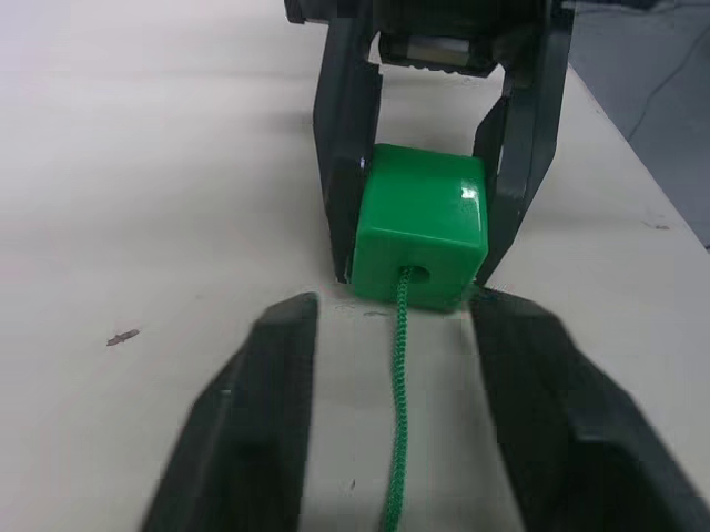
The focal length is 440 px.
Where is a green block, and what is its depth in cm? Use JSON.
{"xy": [423, 211], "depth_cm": 9.8}
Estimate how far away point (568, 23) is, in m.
0.105
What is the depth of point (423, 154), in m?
0.108
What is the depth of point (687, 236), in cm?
13.8
